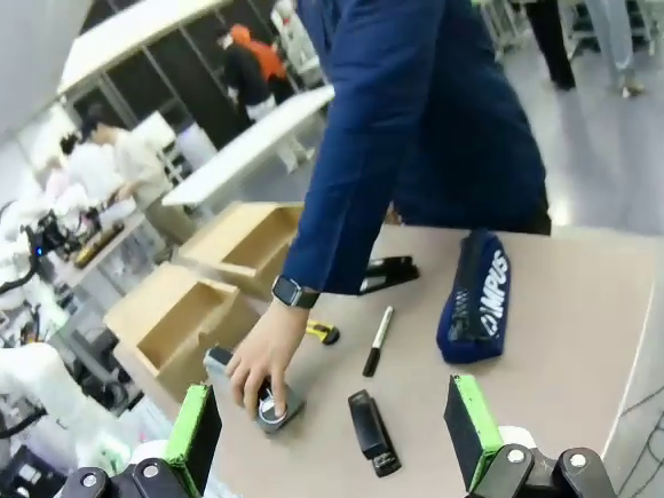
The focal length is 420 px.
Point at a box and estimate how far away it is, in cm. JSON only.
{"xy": [178, 314], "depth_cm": 94.4}
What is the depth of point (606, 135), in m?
1.886
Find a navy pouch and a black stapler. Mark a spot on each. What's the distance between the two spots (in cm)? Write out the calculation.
Navy pouch: at (473, 323), depth ≈ 48.9 cm
Black stapler: at (396, 269), depth ≈ 72.0 cm
Difference across the image ≈ 8.9 cm
Depth difference = 72.0 − 48.9 = 23.1 cm
Distance = √(difference across the image² + depth difference²) = √(8.9² + 23.1²) = 24.8 cm
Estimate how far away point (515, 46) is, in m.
3.778
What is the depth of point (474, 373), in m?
0.511
